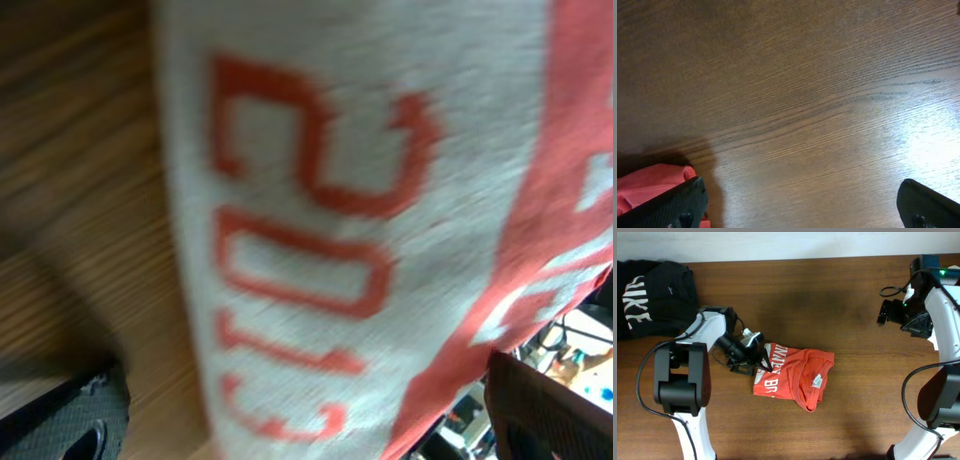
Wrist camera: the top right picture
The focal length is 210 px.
Tool tip moves 20 cm along its heading. Still short of the red shirt located at (638, 186) afterwards?
No

Sideways distance, fingertips to the red shirt located at (638, 186) (cm)? Digits only. Count right as positive.
-19.7

